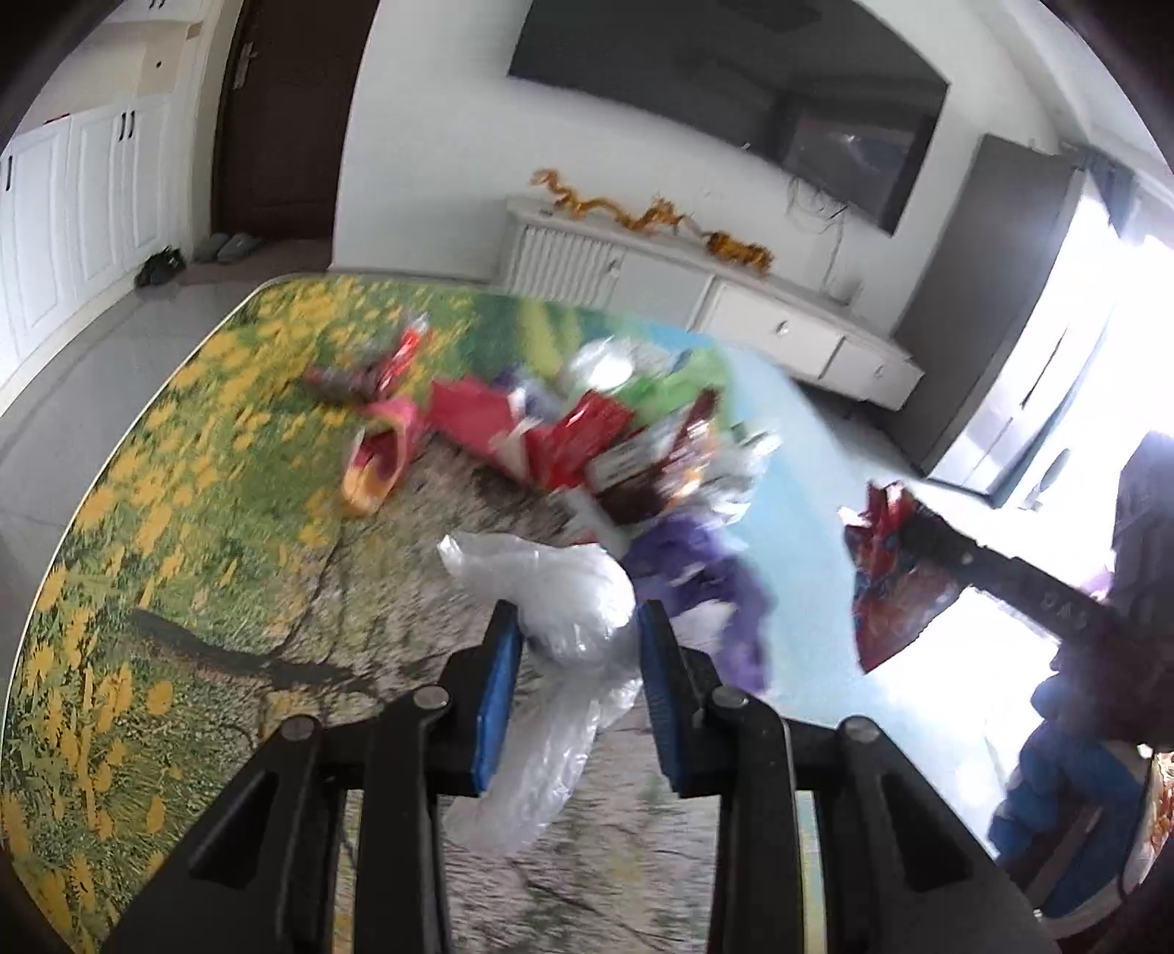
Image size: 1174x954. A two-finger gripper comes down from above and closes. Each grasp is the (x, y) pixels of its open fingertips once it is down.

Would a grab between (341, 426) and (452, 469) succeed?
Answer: Yes

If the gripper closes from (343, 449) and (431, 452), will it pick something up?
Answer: Yes

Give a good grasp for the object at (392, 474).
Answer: [[341, 450], [426, 470]]

